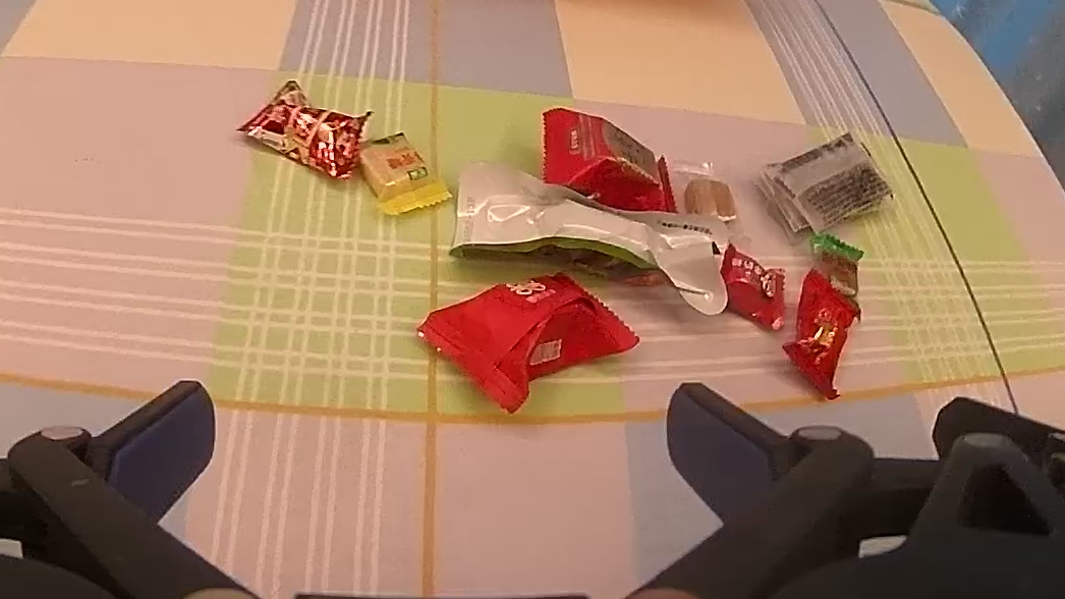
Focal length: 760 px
Looking from the camera, where would a wedge on the white-green pouch stop it from drifting sideways into the yellow candy located at (x=400, y=173), left or right? -> left
Working leftmost-first in the camera view, which should be grasped before the other, the yellow candy located at (x=400, y=173) or the white-green pouch? -> the yellow candy
